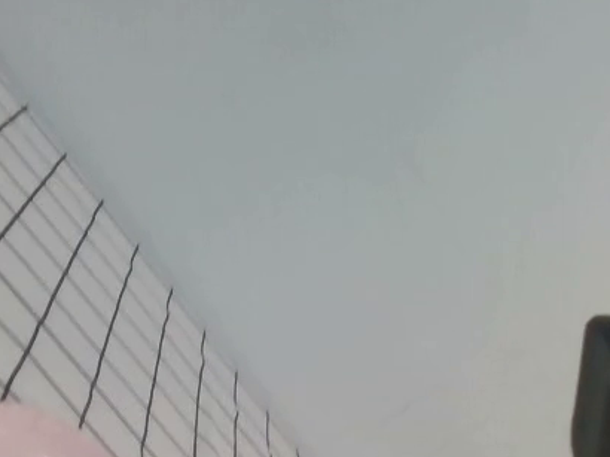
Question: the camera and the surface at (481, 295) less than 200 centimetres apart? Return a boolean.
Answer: true

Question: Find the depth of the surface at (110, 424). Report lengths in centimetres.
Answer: about 52.7 centimetres

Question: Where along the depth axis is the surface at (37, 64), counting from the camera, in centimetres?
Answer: about 71.9 centimetres

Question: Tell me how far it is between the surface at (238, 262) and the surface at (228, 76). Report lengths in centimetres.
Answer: about 16.3 centimetres

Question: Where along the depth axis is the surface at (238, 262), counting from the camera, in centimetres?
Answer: about 77.8 centimetres

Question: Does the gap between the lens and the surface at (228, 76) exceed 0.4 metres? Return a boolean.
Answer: true

